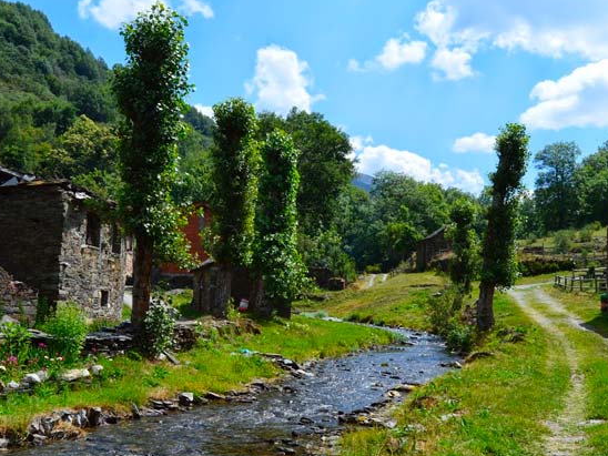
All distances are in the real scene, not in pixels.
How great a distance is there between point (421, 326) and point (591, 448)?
37.6 metres

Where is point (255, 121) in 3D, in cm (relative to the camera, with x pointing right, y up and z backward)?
(-263, 573, -3077)

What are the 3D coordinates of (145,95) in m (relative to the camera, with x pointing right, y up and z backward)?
(-5.63, 4.69, -20.08)

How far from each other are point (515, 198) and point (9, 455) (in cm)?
2939

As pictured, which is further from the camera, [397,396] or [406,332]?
[406,332]

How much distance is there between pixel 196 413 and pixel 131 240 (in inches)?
973

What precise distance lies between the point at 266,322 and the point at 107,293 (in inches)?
358

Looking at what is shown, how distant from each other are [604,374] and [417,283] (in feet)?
162

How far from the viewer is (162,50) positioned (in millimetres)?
20472

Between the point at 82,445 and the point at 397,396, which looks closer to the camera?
the point at 82,445

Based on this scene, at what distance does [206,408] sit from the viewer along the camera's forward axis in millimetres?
16878

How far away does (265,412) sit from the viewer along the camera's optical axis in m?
16.8

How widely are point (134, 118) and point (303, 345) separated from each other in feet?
50.0

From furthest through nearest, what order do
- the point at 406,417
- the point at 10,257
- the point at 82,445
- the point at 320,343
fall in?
the point at 320,343 → the point at 10,257 → the point at 406,417 → the point at 82,445

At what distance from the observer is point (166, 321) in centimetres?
1970

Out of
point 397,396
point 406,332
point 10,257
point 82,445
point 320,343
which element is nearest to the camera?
point 82,445

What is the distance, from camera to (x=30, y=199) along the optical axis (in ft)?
77.4

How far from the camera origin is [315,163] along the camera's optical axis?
69.2 m

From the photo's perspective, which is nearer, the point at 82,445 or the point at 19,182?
the point at 82,445

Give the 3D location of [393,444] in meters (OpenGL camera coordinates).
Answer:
(1.83, -4.46, -11.74)

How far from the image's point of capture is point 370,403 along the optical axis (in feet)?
61.6

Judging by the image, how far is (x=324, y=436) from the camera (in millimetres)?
14257

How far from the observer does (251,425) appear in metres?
15.1
